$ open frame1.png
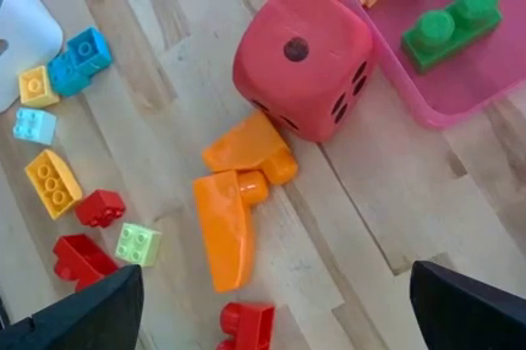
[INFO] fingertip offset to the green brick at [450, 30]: Right by 13.1 centimeters, then up by 8.3 centimeters, then forward by 21.2 centimeters.
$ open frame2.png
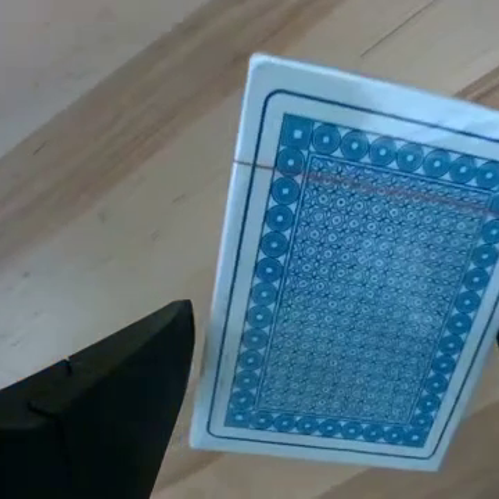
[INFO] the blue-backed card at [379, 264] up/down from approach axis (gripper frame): Up by 1.9 centimeters.
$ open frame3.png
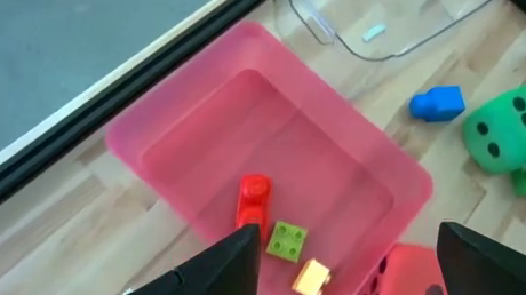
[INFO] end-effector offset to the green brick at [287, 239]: Left by 4.1 centimeters, then down by 12.9 centimeters, then forward by 22.0 centimeters.
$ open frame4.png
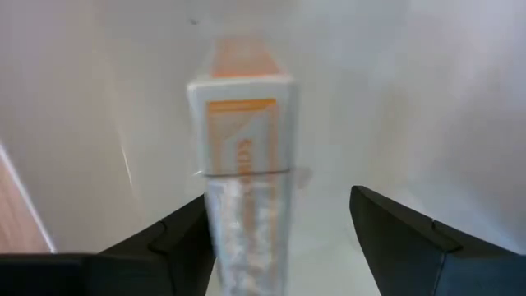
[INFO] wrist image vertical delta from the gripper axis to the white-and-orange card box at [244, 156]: Up by 3.0 centimeters.
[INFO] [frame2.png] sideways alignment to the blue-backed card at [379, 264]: Right by 0.3 centimeters.
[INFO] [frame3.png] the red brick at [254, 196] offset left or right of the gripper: Left by 7.1 centimeters.
